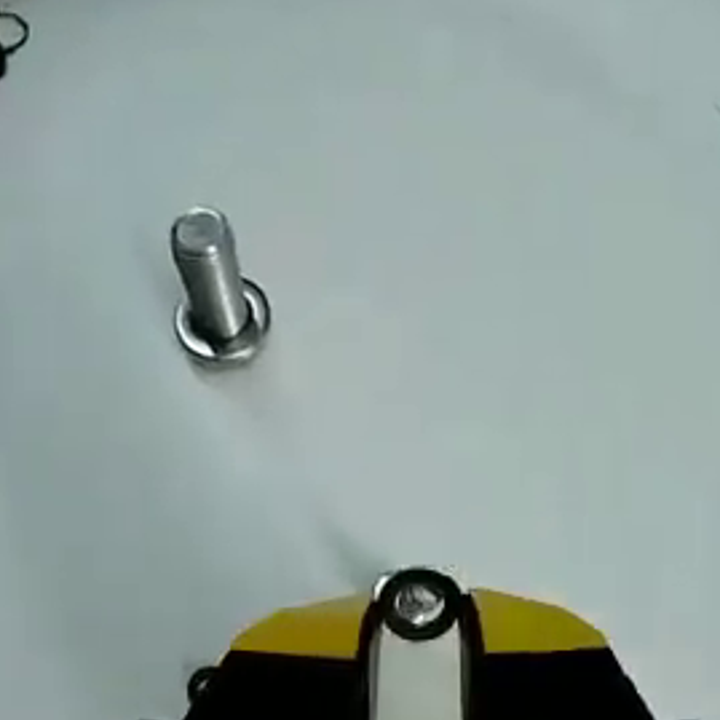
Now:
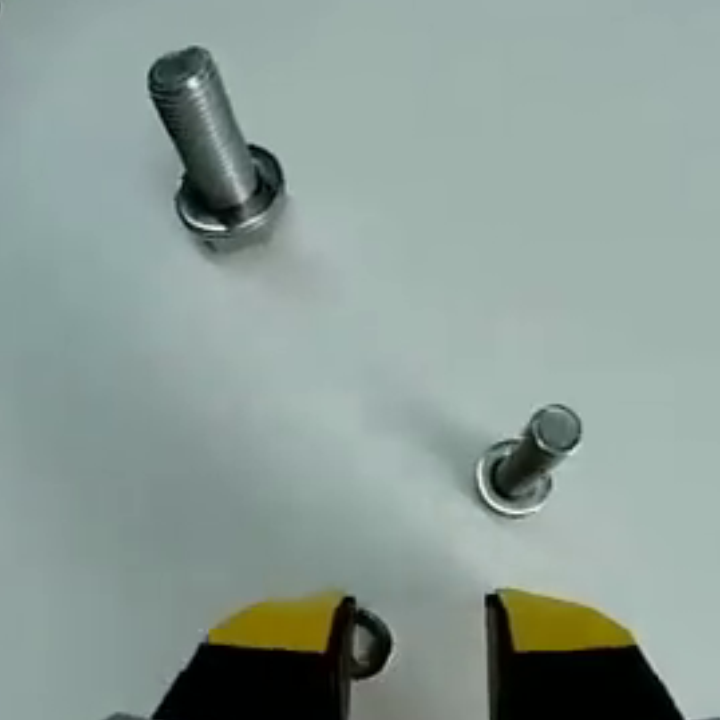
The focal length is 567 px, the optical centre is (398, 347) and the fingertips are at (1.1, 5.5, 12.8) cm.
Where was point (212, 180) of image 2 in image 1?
[210, 315]
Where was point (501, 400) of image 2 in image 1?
[416, 537]
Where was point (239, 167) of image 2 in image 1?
[235, 310]
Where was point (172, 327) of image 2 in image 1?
[158, 427]
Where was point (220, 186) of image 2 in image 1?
[216, 322]
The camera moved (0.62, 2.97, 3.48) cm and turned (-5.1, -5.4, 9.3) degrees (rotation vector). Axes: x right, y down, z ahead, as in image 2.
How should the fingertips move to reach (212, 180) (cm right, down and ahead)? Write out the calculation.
Same point in image 1: (210, 315)
Lens distortion: too large to triangulate
Depth ≈ 15.2 cm
Right of the camera ≈ -5.3 cm
Down from the camera ≈ -4.8 cm
Offset = (right, down, depth) − fingertips = (-5.3, -4.8, 15.2) − (1.1, 5.5, 12.8) = (-6.4, -10.3, 2.4) cm
Between the fingers? no
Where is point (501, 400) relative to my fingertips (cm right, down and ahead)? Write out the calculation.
Same point in image 1: (416, 537)
Lens distortion: too large to triangulate
Depth ≈ 15.4 cm
Right of the camera = (x − centre x) × depth ÷ focal length = (501 − 398) × 15.4 ÷ 567 = 2.8 cm
Down from the camera = (y − centre y) × depth ÷ focal length = (400 − 347) × 15.4 ÷ 567 = 1.4 cm
Offset = (right, down, depth) − fingertips = (2.8, 1.4, 15.4) − (1.1, 5.5, 12.8) = (1.7, -4.1, 2.6) cm
Between the fingers? no
